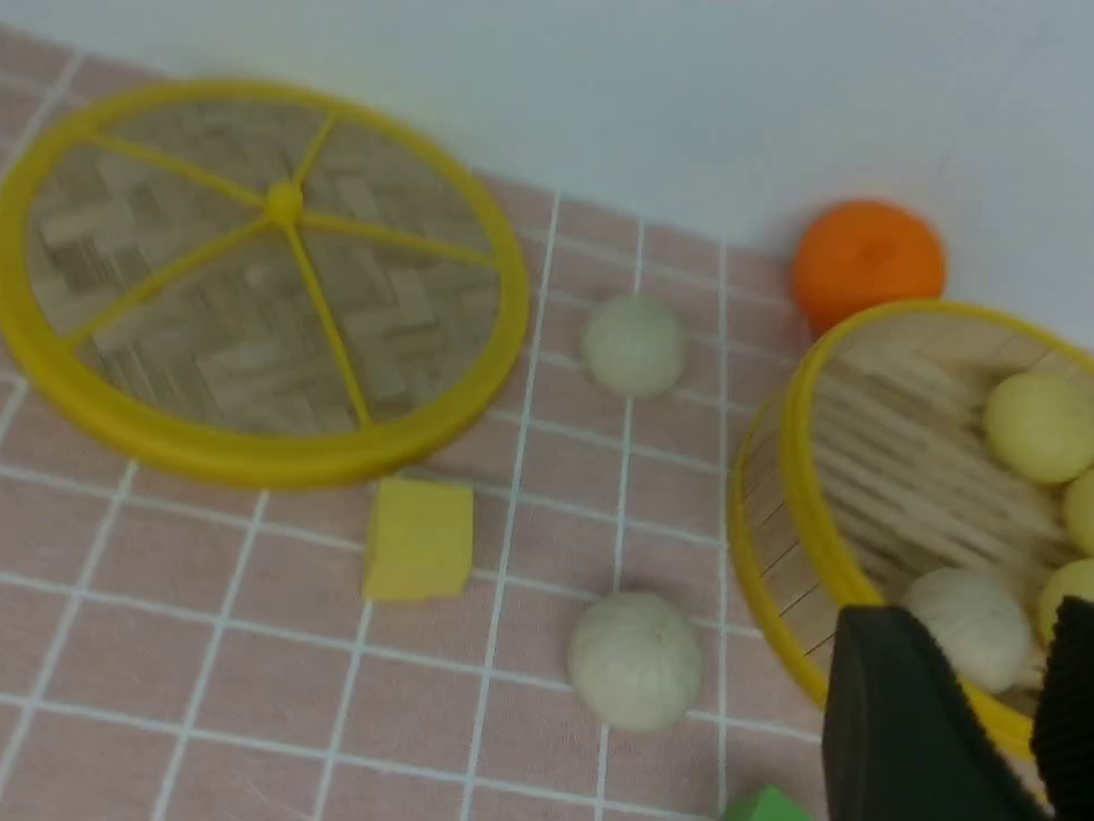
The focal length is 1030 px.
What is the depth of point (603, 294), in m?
0.521
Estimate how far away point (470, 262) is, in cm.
47.4
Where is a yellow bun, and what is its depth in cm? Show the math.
Location: (1039, 414)
Opposite edges: (1013, 470), (1071, 385)
Size in the image = √((1071 - 1013)² + (470 - 385)²) = 103 px
Physical size ≈ 4.9 cm
Depth = focal length · physical size / size in the image = 1030 · 4.9 / 103 = 49.0 cm
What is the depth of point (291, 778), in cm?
35.0
